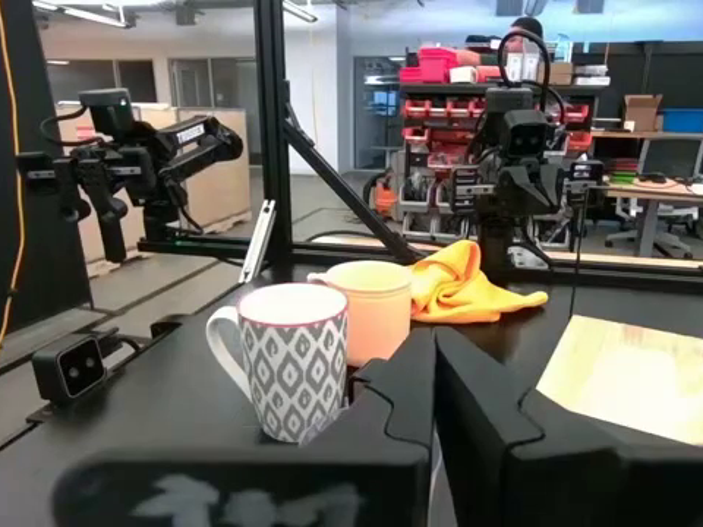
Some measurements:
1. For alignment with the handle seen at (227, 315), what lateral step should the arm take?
left 13.0 cm
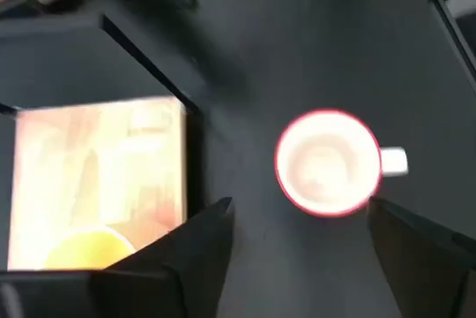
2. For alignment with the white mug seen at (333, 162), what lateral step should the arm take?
right 3.6 cm
